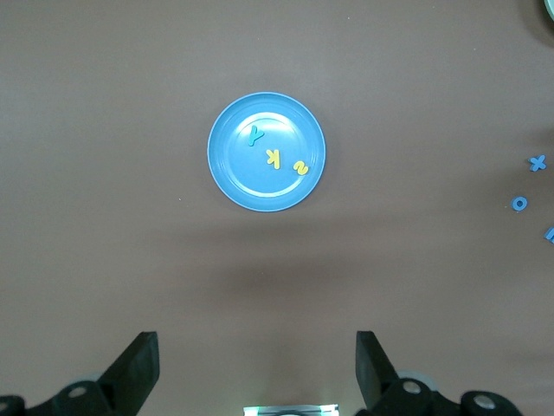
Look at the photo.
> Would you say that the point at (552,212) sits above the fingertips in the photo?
Yes.
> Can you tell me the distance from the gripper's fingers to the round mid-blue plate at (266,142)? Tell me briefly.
From the end effector fingertips to the round mid-blue plate at (266,142) it is 0.447 m.
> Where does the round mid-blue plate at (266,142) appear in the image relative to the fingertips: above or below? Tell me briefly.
The round mid-blue plate at (266,142) appears above the fingertips in the image.
